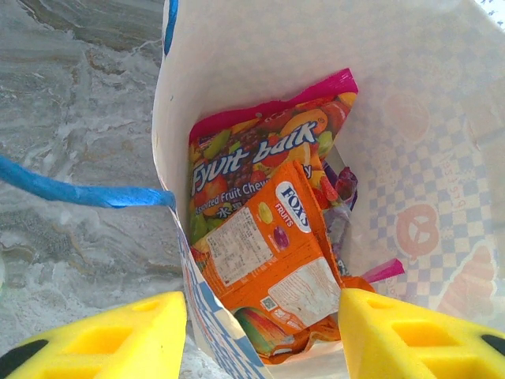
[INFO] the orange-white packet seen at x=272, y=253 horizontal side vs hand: right
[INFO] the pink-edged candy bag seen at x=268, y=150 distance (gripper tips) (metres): 0.203
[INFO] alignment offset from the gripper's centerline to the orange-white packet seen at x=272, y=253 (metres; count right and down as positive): 0.010, 0.081
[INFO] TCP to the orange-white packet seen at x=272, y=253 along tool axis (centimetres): 13.4
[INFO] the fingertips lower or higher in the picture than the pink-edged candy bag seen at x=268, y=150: lower
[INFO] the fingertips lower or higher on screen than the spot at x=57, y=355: higher
